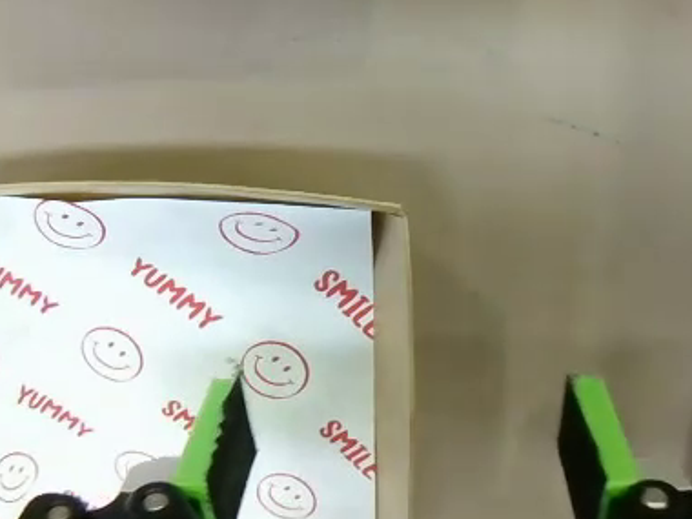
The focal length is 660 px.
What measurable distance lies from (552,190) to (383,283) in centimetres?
4.6

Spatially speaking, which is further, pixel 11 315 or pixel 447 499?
pixel 447 499

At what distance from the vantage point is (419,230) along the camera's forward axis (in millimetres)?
154

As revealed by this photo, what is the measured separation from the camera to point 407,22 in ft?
0.45

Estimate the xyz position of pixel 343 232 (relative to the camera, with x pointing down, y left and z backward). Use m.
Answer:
(-0.006, 0.001, -0.151)

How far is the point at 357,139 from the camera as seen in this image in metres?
0.15

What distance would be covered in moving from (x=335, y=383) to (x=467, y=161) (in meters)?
0.07

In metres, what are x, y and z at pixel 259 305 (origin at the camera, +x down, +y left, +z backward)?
(0.012, 0.022, -0.165)

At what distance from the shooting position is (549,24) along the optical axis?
13.3 centimetres

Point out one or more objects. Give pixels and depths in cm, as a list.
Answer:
- box [388, 370]: 16.8 cm

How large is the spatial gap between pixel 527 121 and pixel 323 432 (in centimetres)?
9.8

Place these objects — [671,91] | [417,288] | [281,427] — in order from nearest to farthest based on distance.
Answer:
[671,91] < [417,288] < [281,427]

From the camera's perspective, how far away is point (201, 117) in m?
0.15

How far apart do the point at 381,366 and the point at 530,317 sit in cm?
4.0

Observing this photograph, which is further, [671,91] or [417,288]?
[417,288]

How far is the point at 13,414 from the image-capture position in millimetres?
173

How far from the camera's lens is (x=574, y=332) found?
0.16 meters

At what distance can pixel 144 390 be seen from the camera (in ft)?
0.59
